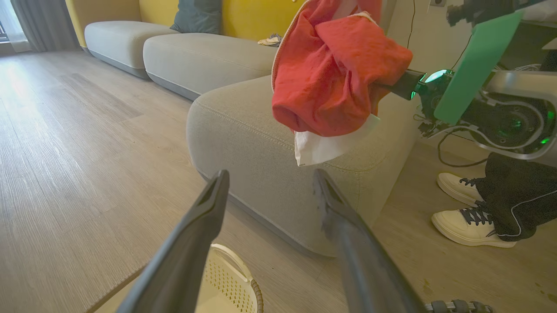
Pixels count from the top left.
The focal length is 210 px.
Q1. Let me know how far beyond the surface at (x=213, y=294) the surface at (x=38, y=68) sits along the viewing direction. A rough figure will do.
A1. 1.3 m.

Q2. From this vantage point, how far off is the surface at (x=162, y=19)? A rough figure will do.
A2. 2.0 m.

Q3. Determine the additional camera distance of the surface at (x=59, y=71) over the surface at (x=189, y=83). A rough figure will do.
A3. 0.5 m.

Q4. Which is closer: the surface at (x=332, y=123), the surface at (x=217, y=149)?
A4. The surface at (x=332, y=123).

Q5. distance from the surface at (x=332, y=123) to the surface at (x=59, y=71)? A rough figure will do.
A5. 2.5 m.

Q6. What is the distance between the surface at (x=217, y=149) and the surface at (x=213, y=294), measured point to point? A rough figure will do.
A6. 0.3 m.

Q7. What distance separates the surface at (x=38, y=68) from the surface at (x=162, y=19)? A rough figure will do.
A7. 1.2 m.

